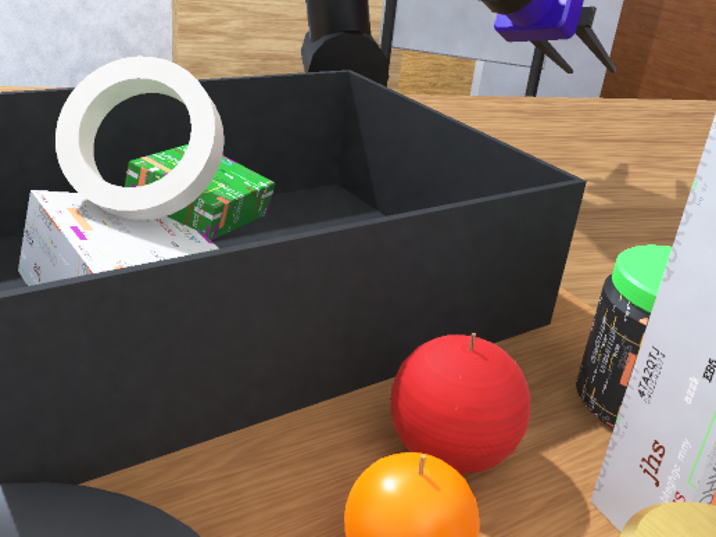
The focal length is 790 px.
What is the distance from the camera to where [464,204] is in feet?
1.618

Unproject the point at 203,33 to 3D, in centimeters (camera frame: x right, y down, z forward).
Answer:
(-42.7, -64.8, 217.7)

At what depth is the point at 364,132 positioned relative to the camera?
2.480ft

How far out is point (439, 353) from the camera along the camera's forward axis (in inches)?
16.98

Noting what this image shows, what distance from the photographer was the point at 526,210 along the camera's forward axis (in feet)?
1.740

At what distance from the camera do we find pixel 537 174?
1.918 feet

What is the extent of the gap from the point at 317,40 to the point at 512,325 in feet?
1.371

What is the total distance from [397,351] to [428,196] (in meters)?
0.216

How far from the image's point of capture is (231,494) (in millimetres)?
419

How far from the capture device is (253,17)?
7.201 feet

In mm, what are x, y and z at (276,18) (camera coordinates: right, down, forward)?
(-228, -704, 2216)

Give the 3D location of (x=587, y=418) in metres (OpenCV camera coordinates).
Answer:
(0.149, 0.097, 0.510)

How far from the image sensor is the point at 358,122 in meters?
0.760

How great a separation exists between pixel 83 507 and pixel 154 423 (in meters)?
0.060

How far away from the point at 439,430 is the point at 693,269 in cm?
15.0

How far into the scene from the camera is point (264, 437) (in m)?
0.462

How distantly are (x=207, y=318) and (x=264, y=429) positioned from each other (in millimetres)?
90
